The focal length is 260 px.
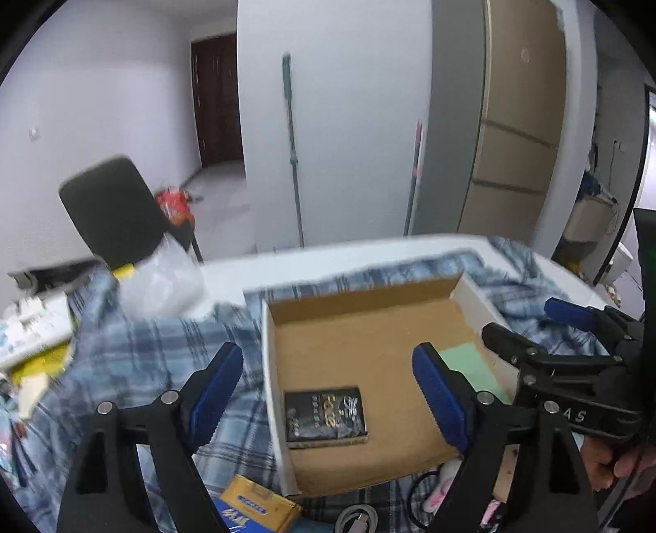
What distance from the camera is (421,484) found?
0.139 meters

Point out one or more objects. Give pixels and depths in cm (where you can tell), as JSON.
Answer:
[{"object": "clear plastic bag", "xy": [163, 283]}, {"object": "black printed packet", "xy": [326, 415], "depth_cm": 17.5}, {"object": "blue plaid cloth", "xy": [142, 349], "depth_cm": 18.3}, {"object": "open cardboard box", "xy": [361, 328], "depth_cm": 27.0}, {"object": "grey cable", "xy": [357, 521]}, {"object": "black chair", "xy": [113, 209]}]

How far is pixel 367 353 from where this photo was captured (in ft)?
0.809

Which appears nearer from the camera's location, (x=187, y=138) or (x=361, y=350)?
(x=361, y=350)

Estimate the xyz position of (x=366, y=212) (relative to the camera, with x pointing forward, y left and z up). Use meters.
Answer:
(1.420, -0.220, 0.310)

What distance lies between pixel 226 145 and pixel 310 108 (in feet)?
9.732

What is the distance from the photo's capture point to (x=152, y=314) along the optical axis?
0.773ft

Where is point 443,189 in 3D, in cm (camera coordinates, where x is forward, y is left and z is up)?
(110.0, -55.4, 37.8)

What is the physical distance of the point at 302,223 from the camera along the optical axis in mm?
1416

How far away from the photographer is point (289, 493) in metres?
0.112

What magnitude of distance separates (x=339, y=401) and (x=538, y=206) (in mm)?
1347

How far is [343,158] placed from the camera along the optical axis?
1225 mm

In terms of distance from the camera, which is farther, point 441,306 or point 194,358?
point 441,306

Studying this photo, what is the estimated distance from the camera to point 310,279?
1.139 feet

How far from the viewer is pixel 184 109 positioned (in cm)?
261.9

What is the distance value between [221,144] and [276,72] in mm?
2966

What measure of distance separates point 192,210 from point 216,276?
242.6cm

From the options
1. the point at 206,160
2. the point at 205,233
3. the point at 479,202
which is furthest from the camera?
the point at 206,160
